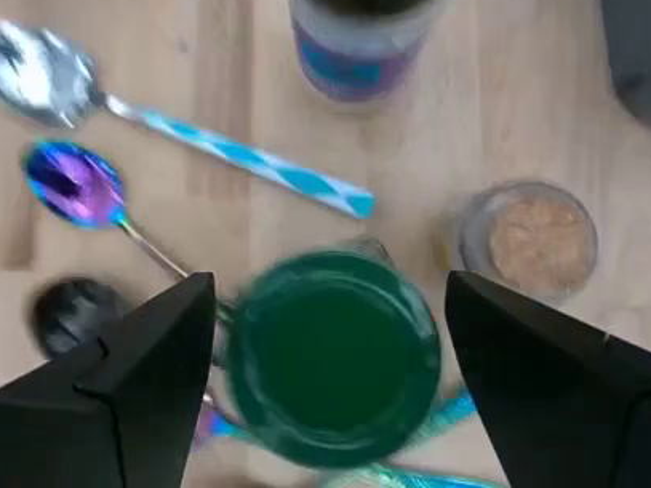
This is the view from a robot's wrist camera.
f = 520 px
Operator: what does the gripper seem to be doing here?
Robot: picking up or placing something round
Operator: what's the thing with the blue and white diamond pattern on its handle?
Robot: a silver spoon
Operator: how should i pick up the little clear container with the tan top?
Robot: grip it gently around its sides and keep it upright.
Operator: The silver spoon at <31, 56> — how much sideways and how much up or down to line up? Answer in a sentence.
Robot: Translate 11.1 centimetres to the left and 3.9 centimetres up.
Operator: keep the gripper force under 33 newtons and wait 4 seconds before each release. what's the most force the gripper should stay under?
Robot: it should stay under 33 newtons.
